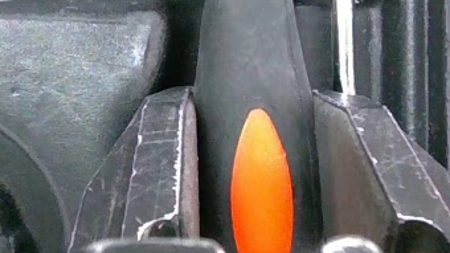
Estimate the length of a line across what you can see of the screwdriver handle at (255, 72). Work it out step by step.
Physical size ≈ 1.9 cm
Edge pixels: (198, 76), (305, 69)
Size in the image = √((305 - 198)² + (76 - 69)²) = 107 px
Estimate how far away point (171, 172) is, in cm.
6.8
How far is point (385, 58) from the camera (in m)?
0.115
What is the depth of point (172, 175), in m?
0.068
